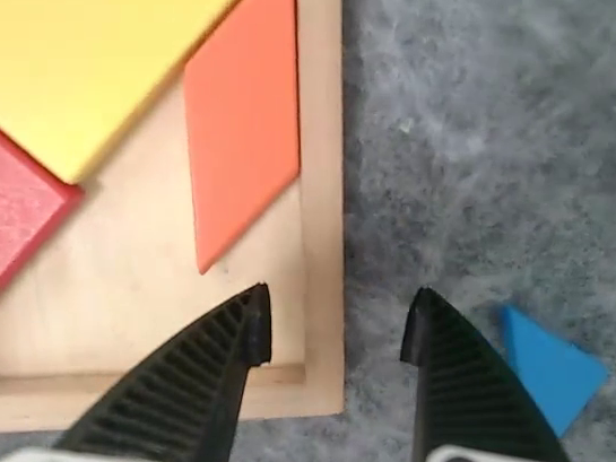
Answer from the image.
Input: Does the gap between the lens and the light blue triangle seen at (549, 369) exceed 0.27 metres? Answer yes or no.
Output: no
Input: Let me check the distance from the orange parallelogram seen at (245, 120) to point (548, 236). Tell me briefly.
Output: Around 0.085 metres, point to point.
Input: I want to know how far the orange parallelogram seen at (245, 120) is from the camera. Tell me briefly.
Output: 0.118 metres or so.
